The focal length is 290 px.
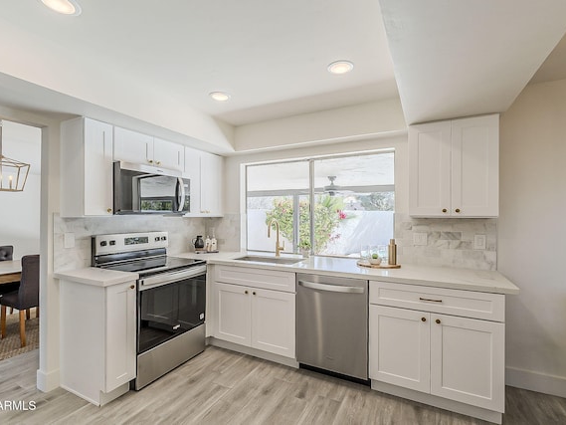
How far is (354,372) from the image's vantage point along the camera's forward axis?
231cm

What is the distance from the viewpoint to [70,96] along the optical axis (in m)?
1.86

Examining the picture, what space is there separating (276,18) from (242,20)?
186 millimetres

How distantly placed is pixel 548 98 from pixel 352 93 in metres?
1.50

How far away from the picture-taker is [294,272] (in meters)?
2.58

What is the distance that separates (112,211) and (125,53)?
1.20 metres

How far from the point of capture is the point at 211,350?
297 centimetres

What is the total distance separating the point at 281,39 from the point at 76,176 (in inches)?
72.1

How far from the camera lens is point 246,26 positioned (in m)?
1.65

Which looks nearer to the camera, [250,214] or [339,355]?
[339,355]

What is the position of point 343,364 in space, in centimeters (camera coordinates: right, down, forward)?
(49, 123, 236)

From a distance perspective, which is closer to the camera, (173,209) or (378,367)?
(378,367)

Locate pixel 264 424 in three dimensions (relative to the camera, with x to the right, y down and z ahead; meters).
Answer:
(-0.12, 1.39, 1.92)

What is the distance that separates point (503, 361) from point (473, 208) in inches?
41.4

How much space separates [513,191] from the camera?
7.83 ft

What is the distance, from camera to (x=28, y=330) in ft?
11.4

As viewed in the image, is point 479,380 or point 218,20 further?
point 479,380

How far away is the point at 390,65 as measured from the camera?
6.79 feet

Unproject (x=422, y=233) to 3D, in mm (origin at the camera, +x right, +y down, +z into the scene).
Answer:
(1280, 192, 2691)

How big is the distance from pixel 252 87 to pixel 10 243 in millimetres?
5014

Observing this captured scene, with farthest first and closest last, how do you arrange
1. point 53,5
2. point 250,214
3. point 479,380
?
point 250,214 → point 479,380 → point 53,5

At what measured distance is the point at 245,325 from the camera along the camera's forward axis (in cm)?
281

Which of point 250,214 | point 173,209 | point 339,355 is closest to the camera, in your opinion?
point 339,355
